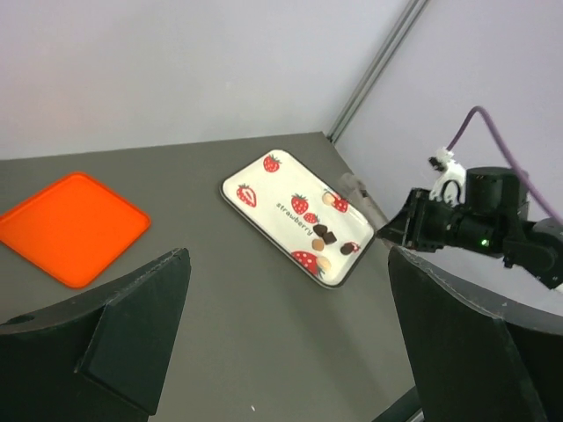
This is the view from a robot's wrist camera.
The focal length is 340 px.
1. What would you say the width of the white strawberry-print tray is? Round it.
Best guess: 14 in.
